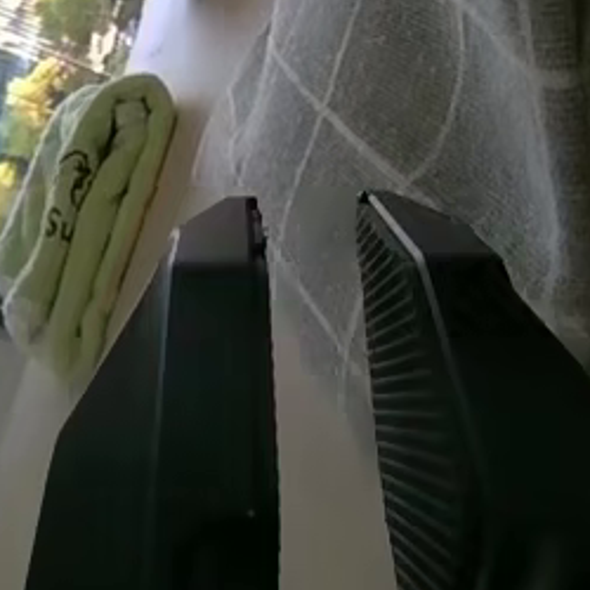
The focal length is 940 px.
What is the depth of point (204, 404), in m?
0.067
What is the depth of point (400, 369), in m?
0.079
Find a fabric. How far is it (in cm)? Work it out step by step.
Location: (69, 232)
Edge pixels: (32, 354), (119, 80)
Span in pixels = √((119 - 32)² + (354 - 80)²) = 287 px
Actual span ≈ 13.5 cm
Distance from the camera = focal length · actual span / span in pixels = 940 · 13.5 / 287 = 44.2 cm
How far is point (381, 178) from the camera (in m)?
0.189
